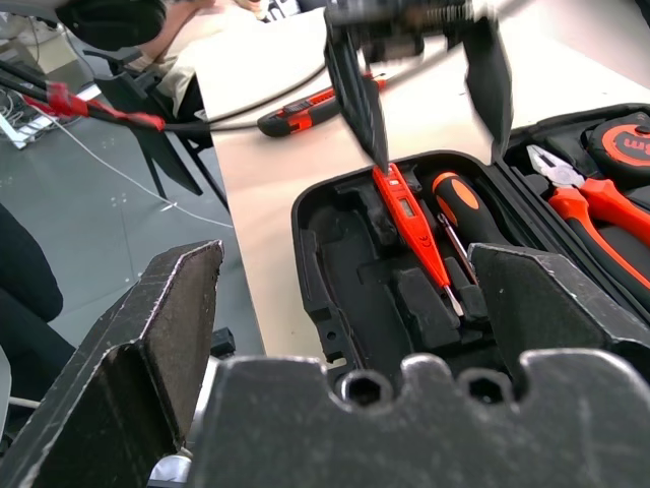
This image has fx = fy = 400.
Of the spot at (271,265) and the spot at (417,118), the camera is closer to the spot at (271,265).
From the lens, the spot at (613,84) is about 36.4cm away.
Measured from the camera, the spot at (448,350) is 21.0cm away.
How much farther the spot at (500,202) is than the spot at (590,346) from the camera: 19.8cm.
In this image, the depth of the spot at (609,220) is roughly 24.3cm.
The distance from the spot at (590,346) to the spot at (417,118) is 34.6cm.
